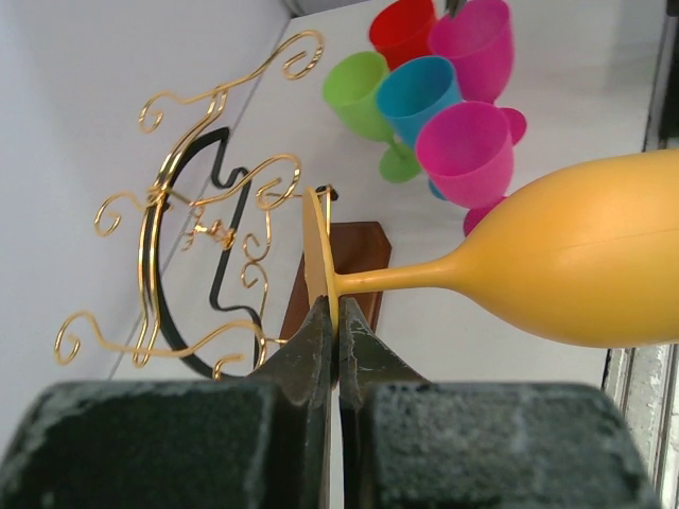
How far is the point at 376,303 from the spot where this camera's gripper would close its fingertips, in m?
0.377

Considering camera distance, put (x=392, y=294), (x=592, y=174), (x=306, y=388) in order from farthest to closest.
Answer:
(x=392, y=294), (x=592, y=174), (x=306, y=388)

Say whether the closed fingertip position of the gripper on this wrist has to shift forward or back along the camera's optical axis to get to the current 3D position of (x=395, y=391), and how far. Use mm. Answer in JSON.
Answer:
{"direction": "back", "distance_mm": 115}

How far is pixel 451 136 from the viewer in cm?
40.6

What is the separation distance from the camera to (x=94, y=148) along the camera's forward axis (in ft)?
2.208

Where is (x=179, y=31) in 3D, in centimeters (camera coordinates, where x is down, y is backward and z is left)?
(-41.7, -76.1, 30.3)

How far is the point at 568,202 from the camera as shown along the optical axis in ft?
0.471

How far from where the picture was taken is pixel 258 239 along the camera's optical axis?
0.690 metres

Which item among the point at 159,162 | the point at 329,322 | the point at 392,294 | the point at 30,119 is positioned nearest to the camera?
the point at 329,322

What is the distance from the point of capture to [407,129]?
430 millimetres

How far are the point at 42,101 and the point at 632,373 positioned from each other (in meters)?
0.818

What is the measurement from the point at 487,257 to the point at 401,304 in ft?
1.202

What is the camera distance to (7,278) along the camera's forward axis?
0.602m

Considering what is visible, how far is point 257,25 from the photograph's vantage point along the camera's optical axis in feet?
2.976

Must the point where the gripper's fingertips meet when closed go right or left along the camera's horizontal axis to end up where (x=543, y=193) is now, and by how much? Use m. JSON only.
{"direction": "right", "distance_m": 0.076}

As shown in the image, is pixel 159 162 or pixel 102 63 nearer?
pixel 102 63

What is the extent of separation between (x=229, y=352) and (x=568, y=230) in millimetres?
557

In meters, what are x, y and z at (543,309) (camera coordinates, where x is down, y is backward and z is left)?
(0.019, -0.148, -0.072)

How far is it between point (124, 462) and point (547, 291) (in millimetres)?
144

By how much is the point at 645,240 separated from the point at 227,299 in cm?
60.8

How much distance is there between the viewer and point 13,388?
0.629 m

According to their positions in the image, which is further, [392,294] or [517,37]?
[517,37]

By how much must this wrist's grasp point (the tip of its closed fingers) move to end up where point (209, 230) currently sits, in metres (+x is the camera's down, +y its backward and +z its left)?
(-0.041, -0.230, 0.120)

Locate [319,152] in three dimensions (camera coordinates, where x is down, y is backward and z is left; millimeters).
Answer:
(-176, -705, 39)

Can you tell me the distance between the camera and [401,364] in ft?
0.285

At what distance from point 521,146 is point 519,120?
0.041m

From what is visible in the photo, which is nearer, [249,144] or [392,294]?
[392,294]
